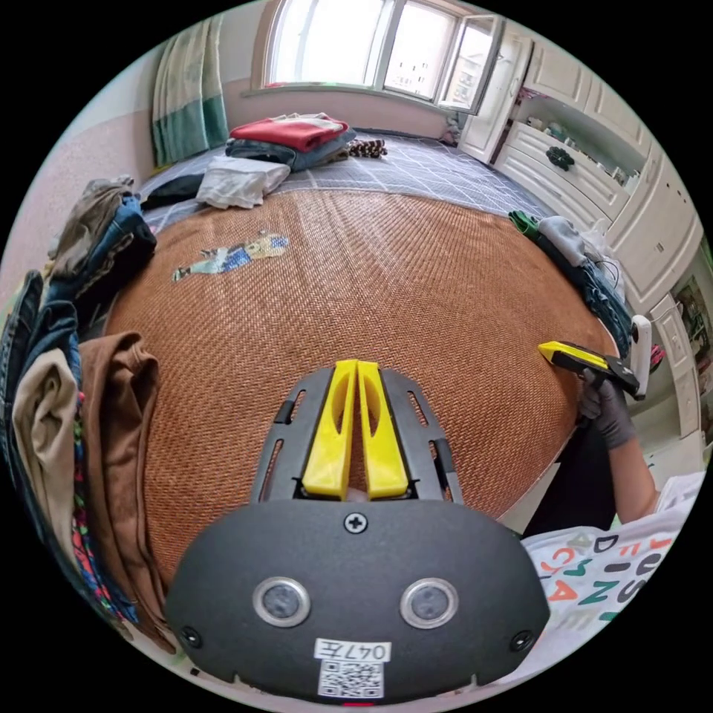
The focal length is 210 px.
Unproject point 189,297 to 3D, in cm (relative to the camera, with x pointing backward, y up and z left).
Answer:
(-29.4, 11.8, 30.4)

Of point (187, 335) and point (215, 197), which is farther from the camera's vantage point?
point (215, 197)

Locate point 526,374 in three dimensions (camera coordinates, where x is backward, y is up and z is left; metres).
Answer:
(-0.335, -0.023, -0.330)

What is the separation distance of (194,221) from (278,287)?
1.447 ft

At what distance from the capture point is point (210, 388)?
0.24 m

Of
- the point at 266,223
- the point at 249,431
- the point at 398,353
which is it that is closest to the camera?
the point at 249,431

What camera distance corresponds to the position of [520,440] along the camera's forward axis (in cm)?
27.7

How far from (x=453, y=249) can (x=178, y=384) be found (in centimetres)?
66.6

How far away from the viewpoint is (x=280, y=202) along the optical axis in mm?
476

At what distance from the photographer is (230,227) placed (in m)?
0.41

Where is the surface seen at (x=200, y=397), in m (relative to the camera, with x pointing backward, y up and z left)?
(-0.230, -0.046, 0.211)

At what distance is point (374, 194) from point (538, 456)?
844 millimetres

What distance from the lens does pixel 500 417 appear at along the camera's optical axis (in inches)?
11.29

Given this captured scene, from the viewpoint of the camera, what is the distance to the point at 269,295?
1.050 ft

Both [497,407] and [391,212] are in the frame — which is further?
[391,212]

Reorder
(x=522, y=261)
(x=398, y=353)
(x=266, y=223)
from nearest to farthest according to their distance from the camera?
(x=398, y=353) → (x=266, y=223) → (x=522, y=261)

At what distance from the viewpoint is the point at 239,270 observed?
1.112ft

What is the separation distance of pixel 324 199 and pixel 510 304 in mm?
591

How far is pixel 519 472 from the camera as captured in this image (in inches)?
10.11

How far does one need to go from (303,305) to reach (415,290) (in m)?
0.21

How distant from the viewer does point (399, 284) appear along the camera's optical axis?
379mm

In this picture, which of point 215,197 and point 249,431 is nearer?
point 249,431

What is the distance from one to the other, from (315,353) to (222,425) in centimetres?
15.7
